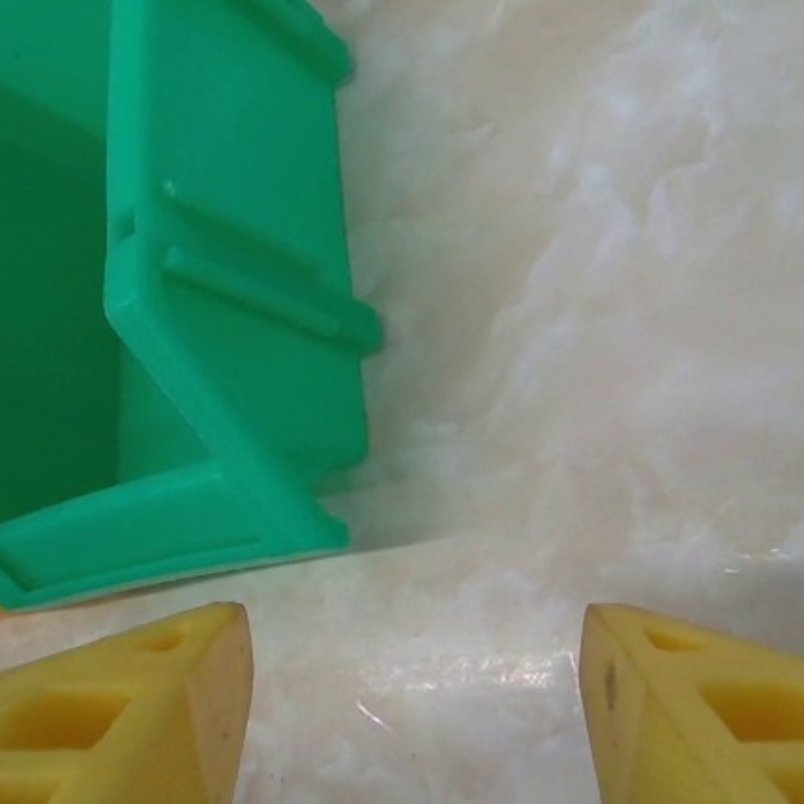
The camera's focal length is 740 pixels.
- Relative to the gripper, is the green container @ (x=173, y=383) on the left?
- Yep.
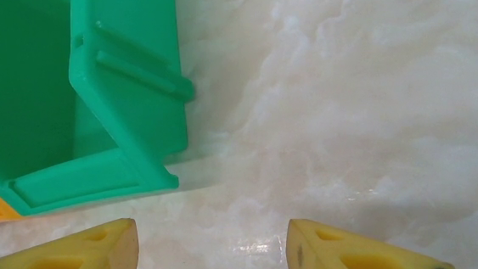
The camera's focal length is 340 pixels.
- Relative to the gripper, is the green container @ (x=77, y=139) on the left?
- Yep.
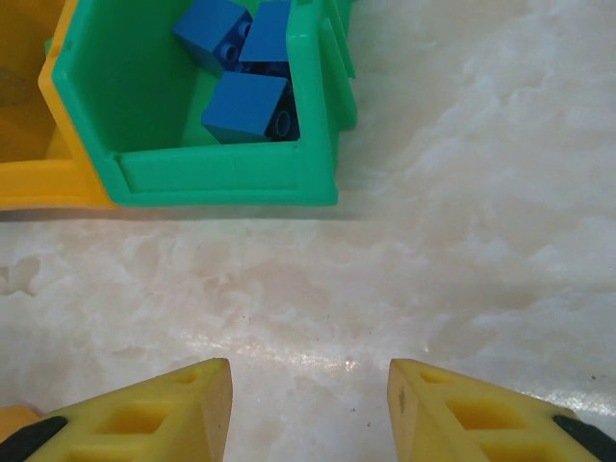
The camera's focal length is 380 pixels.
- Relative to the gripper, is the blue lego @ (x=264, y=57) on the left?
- Yep.
